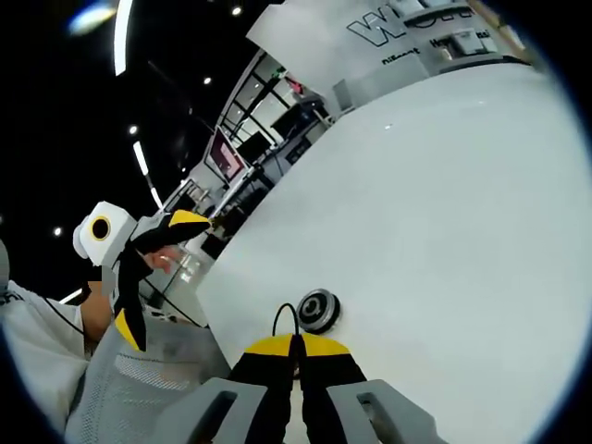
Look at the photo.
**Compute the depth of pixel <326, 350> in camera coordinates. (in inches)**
3.2 inches

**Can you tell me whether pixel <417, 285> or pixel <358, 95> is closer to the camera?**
pixel <417, 285>

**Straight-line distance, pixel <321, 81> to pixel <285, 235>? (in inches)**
91.6 inches

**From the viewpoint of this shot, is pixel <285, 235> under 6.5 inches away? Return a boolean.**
false

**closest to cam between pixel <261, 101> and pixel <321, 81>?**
pixel <321, 81>

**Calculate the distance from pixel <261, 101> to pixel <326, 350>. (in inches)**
165.3 inches

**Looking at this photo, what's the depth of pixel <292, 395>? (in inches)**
5.1 inches

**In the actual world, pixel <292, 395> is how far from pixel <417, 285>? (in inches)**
5.5 inches

